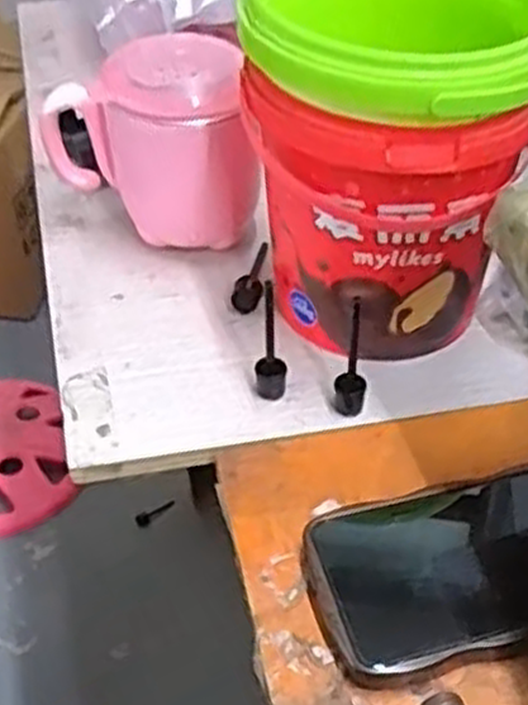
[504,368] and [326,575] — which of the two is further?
[504,368]

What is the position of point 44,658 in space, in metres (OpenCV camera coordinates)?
(-0.281, 0.390, 1.152)

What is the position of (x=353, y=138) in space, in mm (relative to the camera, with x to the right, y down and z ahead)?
(37, -84, 385)

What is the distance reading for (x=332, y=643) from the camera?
1.112ft

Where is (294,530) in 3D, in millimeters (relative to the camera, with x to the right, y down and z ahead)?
(13, 75, 381)

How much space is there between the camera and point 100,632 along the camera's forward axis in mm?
1170

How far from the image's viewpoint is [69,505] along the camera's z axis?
130.3 centimetres

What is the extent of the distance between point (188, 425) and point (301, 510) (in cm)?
7.6

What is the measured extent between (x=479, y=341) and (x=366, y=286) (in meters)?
0.08

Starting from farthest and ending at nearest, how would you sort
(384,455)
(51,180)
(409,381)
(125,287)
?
(51,180) > (125,287) > (409,381) > (384,455)

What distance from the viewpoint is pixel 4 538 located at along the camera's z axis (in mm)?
1275

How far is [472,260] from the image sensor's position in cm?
43.8

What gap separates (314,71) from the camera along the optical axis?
0.38 m

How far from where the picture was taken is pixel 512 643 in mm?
329

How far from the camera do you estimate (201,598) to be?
1183mm

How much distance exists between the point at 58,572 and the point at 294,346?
0.88m

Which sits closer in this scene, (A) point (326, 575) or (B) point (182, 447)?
(A) point (326, 575)

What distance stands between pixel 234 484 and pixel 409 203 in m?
0.14

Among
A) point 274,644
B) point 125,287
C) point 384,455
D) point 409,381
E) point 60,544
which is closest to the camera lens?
point 274,644

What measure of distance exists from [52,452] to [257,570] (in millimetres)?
1037

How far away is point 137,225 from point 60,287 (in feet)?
0.18

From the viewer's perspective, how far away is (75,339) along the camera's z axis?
48.1 cm

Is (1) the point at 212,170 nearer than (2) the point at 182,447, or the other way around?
(2) the point at 182,447
